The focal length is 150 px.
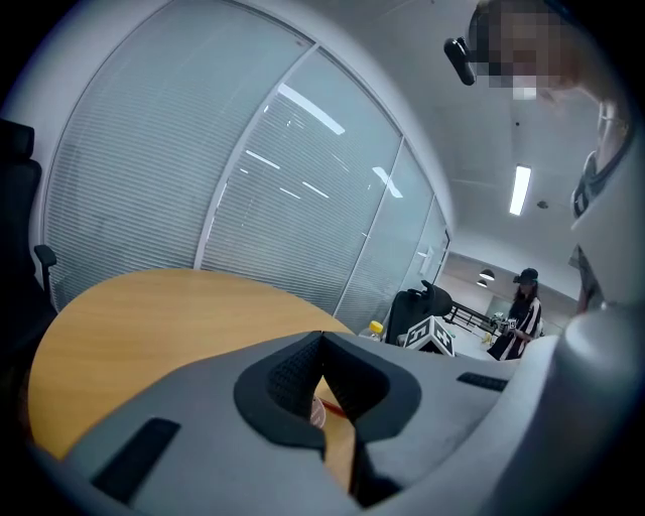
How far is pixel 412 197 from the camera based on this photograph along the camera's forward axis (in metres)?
1.47

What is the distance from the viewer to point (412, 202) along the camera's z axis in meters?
1.50

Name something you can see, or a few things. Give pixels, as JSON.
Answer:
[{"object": "cup", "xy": [315, 411]}, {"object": "person", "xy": [522, 307]}]

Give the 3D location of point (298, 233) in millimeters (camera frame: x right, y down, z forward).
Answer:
(-137, -159, 921)

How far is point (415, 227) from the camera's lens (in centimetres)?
168.4

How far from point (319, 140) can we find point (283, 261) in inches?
30.82

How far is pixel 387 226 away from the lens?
1358 mm

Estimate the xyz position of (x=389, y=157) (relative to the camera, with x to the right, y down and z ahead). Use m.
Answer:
(0.599, -0.891, 1.128)

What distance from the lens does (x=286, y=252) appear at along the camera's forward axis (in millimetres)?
916

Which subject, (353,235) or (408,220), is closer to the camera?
(353,235)

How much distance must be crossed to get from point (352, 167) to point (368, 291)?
1.14 metres

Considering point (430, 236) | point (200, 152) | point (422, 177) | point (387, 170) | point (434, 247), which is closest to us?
point (200, 152)

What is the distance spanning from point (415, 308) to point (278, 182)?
3.240 feet

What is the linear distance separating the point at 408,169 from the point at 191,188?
1783 millimetres

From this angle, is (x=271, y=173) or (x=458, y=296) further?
(x=458, y=296)

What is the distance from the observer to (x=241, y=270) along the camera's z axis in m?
0.80

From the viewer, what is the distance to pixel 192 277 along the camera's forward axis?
0.54 m

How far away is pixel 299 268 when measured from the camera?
99.8 centimetres
